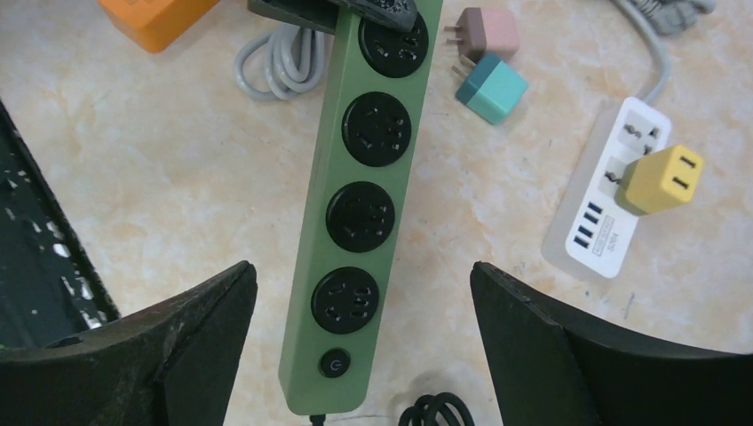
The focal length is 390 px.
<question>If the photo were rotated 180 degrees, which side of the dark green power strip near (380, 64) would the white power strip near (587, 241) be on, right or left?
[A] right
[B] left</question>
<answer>B</answer>
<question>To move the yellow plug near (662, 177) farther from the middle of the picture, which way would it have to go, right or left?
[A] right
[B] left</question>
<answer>A</answer>
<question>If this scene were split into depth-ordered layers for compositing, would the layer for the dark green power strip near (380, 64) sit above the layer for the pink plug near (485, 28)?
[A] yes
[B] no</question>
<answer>A</answer>
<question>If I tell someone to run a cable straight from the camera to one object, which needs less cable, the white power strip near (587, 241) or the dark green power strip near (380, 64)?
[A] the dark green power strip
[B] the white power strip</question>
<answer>A</answer>
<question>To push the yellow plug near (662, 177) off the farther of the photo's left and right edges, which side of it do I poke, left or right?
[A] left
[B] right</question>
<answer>B</answer>
